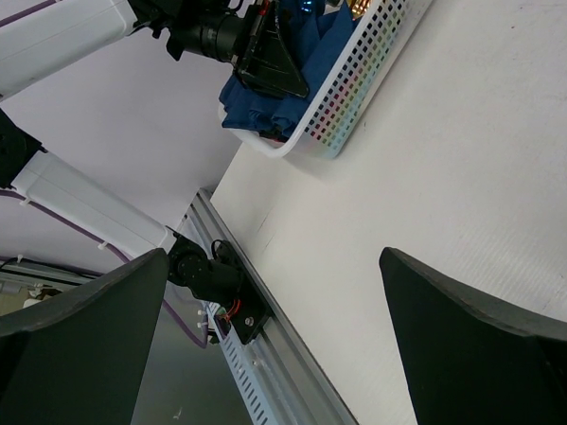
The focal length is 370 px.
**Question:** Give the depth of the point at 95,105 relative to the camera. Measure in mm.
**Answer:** It's 659 millimetres away.

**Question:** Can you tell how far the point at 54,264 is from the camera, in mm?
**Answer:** I'd say 787 millimetres.

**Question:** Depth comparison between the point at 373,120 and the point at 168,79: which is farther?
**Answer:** My answer is the point at 168,79.

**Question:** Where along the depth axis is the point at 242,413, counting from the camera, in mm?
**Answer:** The camera is 491 millimetres from the point at 242,413.

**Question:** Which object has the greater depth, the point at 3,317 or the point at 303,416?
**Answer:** The point at 303,416 lies farther out.

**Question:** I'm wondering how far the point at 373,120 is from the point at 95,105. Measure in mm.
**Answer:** It comes to 495 millimetres.

